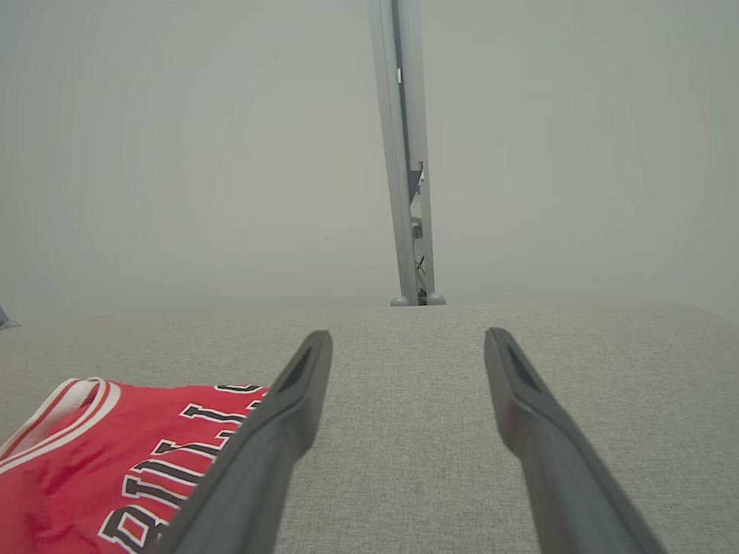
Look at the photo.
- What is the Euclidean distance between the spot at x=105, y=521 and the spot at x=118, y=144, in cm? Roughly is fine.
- From the spot at x=105, y=521 to the spot at x=118, y=144 it is 73 cm.
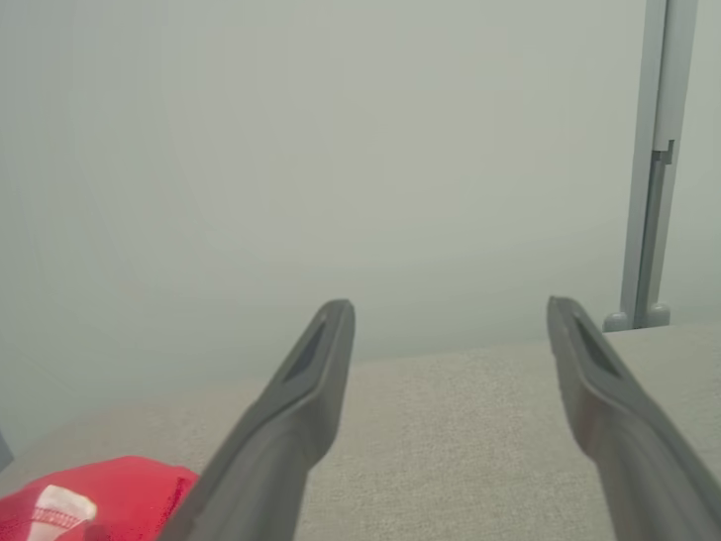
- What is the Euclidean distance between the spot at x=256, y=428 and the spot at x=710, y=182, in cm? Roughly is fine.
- From the spot at x=256, y=428 to the spot at x=710, y=182 it is 79 cm.
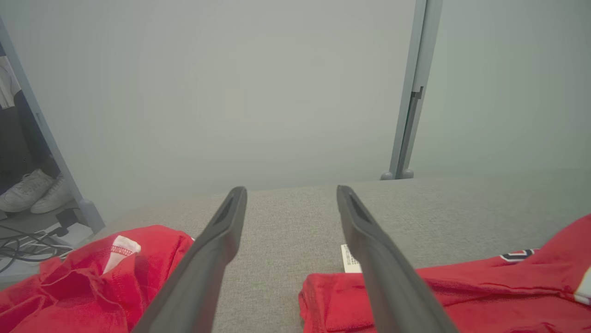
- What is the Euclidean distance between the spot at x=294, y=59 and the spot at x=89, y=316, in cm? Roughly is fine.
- From the spot at x=294, y=59 to the spot at x=89, y=316 it is 59 cm.
